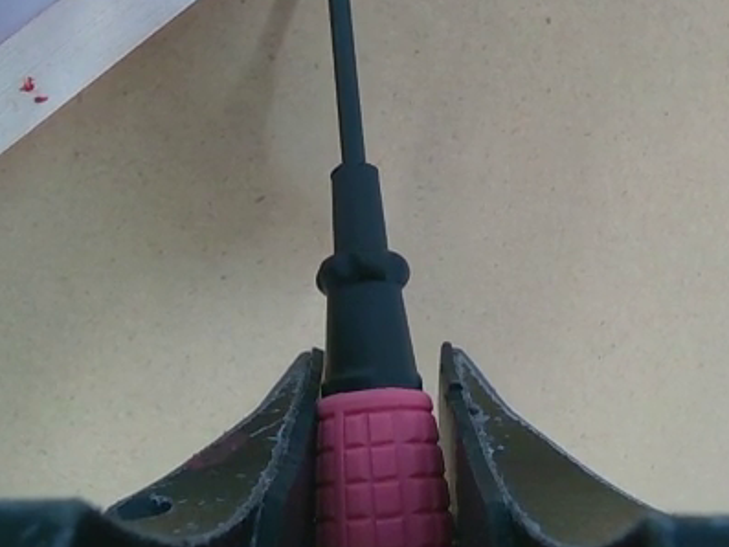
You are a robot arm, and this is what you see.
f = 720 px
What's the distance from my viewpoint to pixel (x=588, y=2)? About 7.6 in.
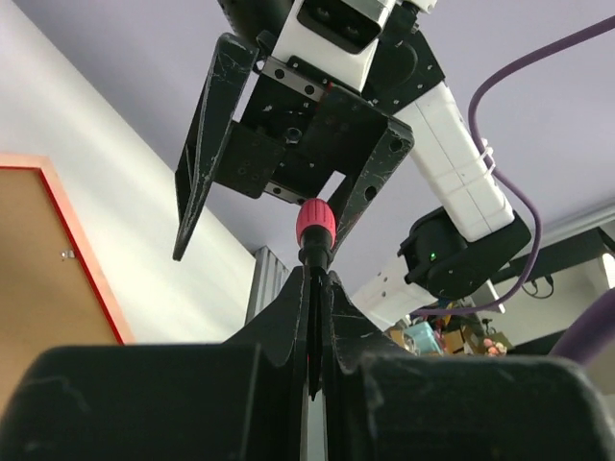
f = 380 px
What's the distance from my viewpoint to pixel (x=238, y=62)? About 7.9 in.
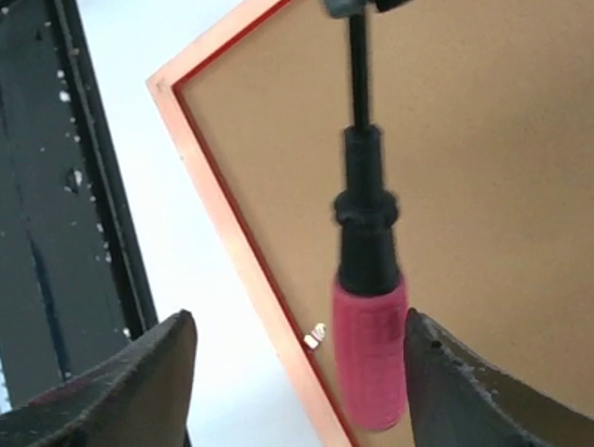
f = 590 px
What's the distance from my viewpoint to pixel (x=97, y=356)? About 16.1 in.
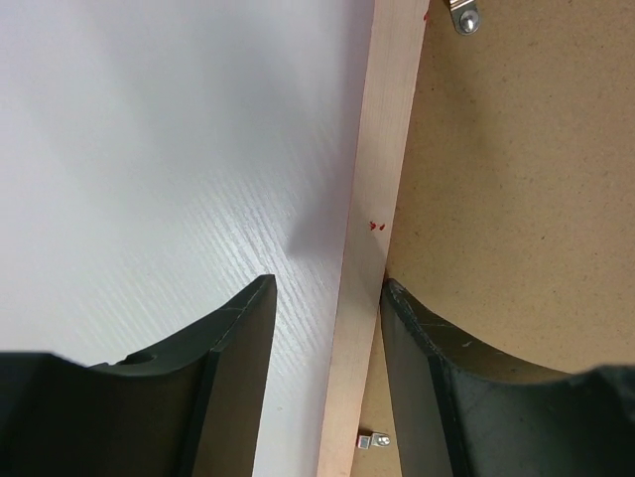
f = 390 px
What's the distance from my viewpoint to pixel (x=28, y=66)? About 5.7 in.
